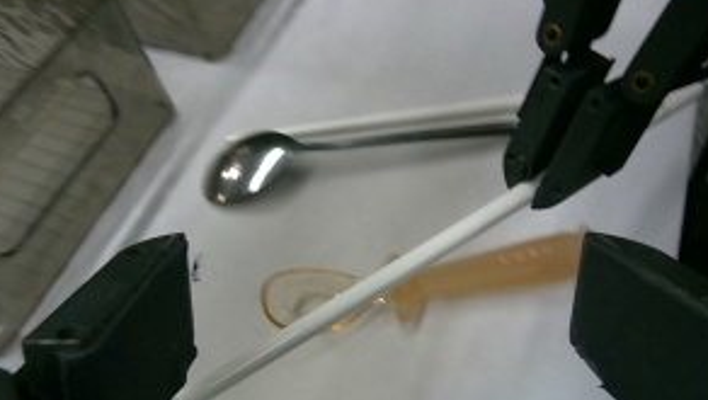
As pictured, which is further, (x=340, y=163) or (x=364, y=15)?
(x=364, y=15)

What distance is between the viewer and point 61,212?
0.224m

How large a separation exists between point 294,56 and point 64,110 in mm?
127

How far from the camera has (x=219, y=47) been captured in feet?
0.981

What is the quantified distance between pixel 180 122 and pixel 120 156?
4.2 centimetres

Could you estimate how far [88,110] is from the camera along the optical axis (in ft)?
0.734

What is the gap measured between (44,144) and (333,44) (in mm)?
158

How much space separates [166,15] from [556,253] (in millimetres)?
232

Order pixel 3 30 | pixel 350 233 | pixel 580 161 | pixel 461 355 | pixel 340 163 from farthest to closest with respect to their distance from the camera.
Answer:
pixel 3 30
pixel 340 163
pixel 350 233
pixel 461 355
pixel 580 161

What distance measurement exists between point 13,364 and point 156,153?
11.6cm

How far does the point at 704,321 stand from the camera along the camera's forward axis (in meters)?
0.069

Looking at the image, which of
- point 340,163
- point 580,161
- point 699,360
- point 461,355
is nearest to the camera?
point 699,360

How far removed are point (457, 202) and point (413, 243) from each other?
1.10 inches

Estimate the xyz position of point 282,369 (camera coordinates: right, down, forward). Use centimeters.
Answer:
(-2.8, 6.6, 20.0)

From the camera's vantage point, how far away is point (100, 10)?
0.215m

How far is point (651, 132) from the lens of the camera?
243 mm

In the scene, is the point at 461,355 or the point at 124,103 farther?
the point at 124,103

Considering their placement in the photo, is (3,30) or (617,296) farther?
(3,30)

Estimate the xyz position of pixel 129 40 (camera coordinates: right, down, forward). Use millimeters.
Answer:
(-100, -71, 235)

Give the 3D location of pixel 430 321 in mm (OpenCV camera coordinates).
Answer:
(30, 47, 204)

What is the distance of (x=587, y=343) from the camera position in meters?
0.094

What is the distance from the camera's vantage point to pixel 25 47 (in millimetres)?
295

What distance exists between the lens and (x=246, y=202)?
0.807 ft
